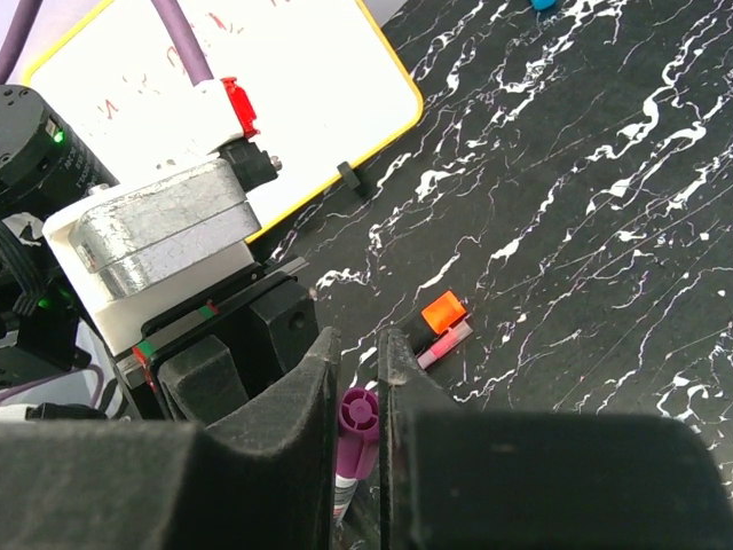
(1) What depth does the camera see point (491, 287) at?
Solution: I'd say 44 centimeters.
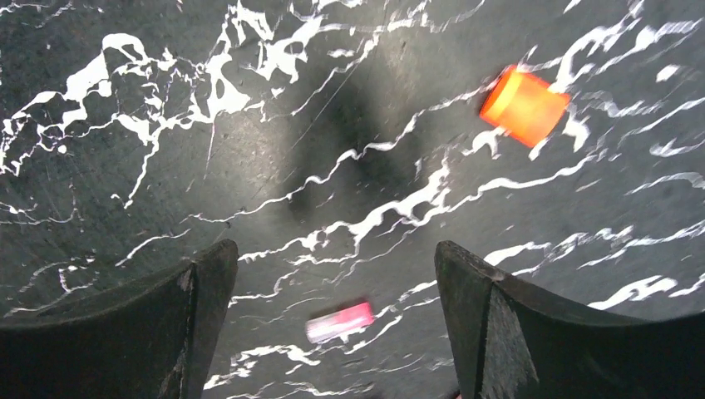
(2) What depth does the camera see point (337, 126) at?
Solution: I'd say 19 centimeters.
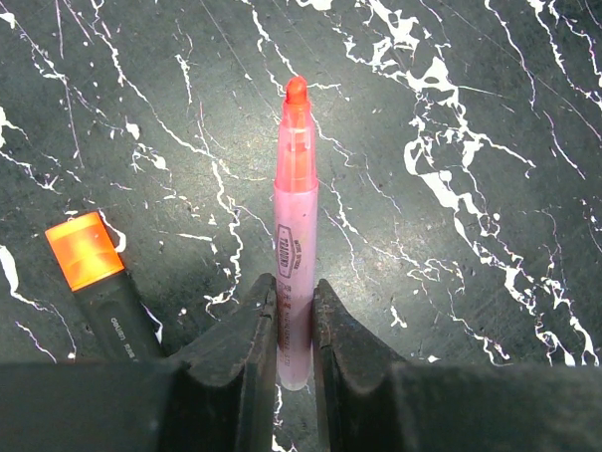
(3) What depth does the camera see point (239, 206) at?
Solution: I'd say 24 centimeters.
